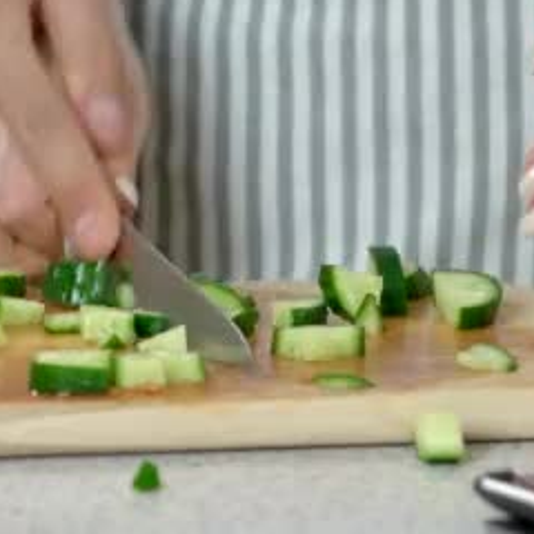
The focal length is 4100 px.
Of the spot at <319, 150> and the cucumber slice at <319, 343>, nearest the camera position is the cucumber slice at <319, 343>.
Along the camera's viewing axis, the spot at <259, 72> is 2.01 metres out.
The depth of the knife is 1.62 metres.
